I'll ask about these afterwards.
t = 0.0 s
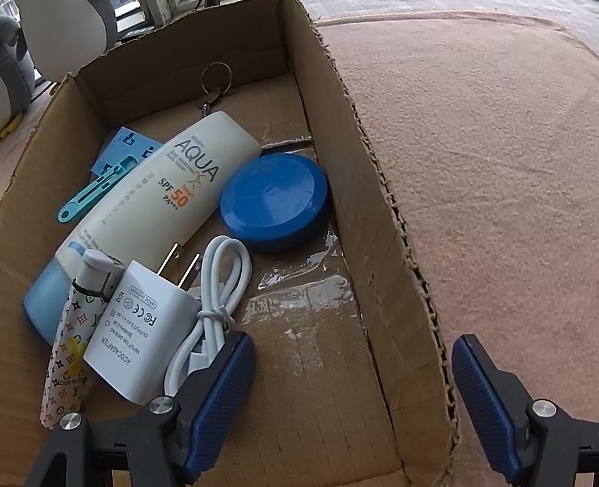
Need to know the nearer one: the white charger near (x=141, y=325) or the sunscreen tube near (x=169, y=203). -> the white charger
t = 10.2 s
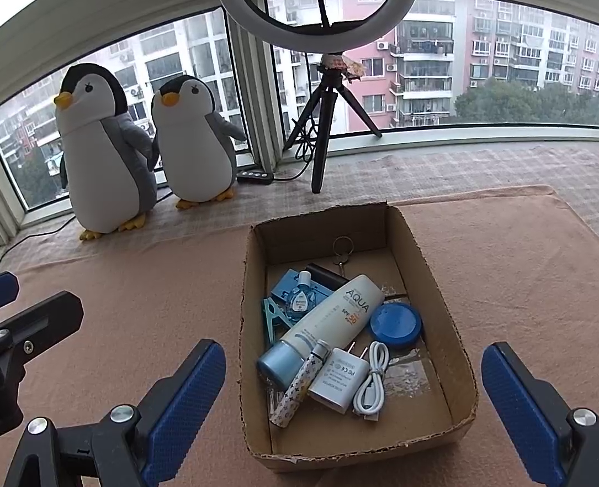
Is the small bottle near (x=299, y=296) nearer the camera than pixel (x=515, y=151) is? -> yes
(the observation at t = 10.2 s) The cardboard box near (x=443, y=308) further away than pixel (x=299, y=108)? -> no
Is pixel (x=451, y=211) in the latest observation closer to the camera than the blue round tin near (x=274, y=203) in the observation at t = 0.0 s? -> no
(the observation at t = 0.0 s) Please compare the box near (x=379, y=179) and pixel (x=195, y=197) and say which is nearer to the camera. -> the box near (x=379, y=179)
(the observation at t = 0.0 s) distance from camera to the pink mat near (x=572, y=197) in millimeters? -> 139 mm
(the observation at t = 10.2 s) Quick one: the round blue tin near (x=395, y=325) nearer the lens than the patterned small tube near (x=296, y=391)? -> no
